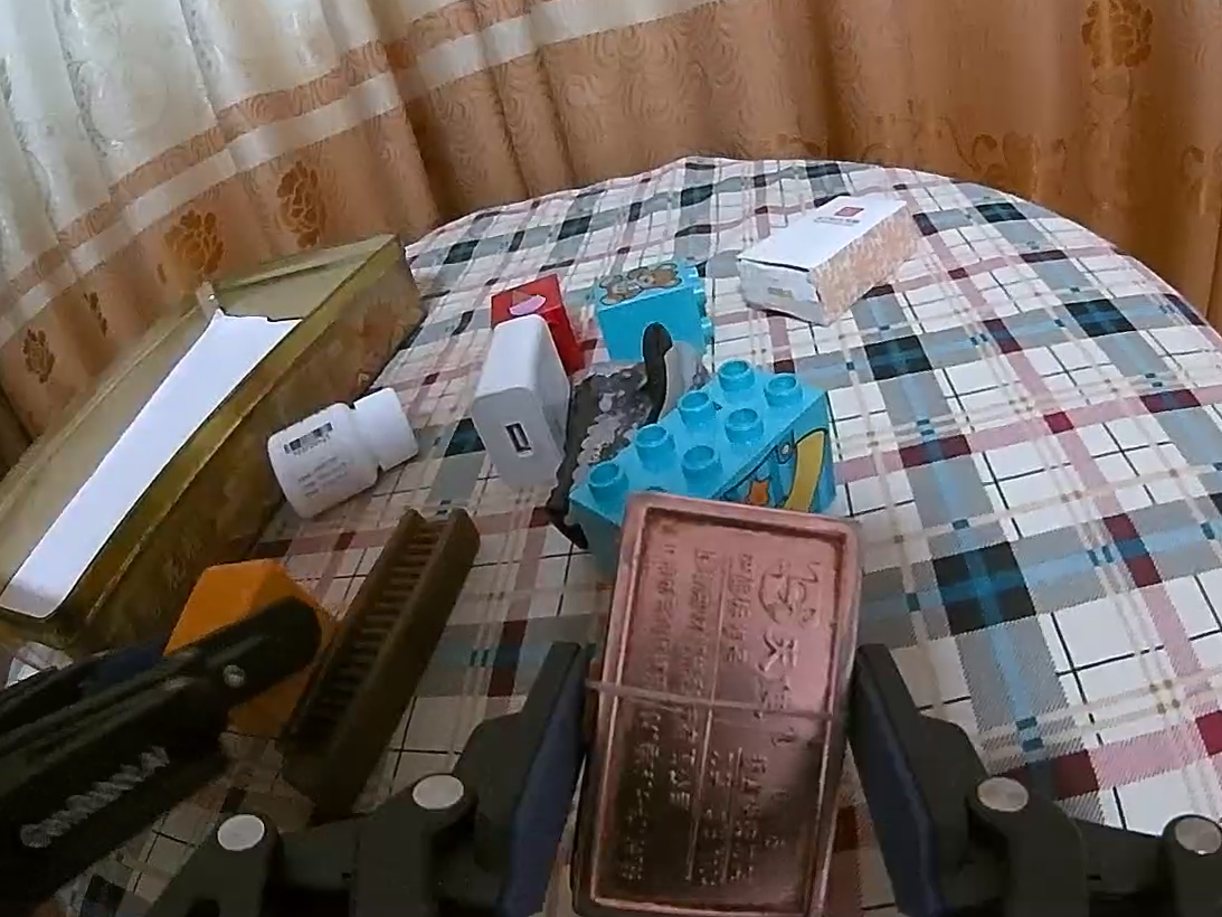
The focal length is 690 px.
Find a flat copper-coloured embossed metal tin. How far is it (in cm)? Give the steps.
Pixel: (722, 707)
Edges: (586, 702), (846, 728)
Apparent size = sqrt((846 - 586)**2 + (728 - 702)**2) = 261 px
True size ~ 4.2 cm
Distance from the camera = focal length * true size / apparent size = 690 * 4.2 / 261 = 11.1 cm
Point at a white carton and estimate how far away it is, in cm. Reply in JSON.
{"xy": [825, 255], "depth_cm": 26.0}
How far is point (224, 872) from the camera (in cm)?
5.4
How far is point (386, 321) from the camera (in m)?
0.33
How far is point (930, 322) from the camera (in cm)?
25.0
